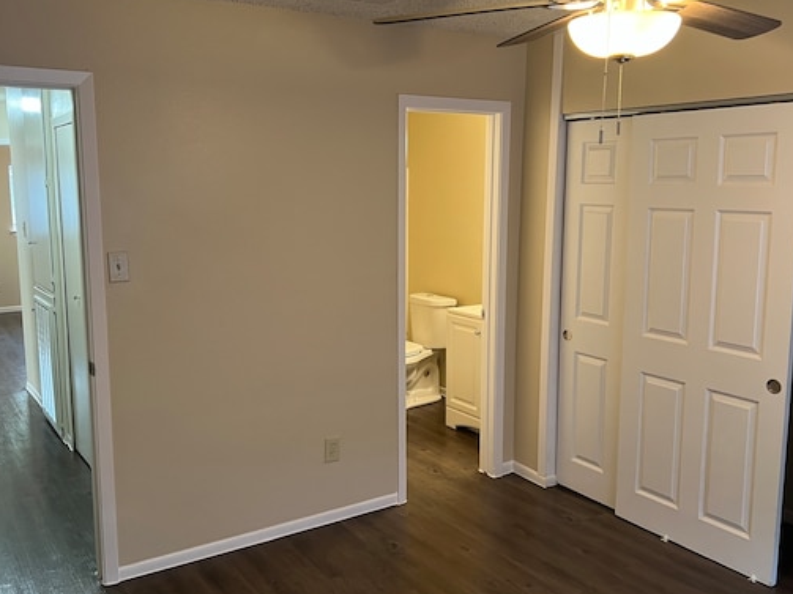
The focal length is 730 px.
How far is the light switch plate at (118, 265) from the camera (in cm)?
294.1
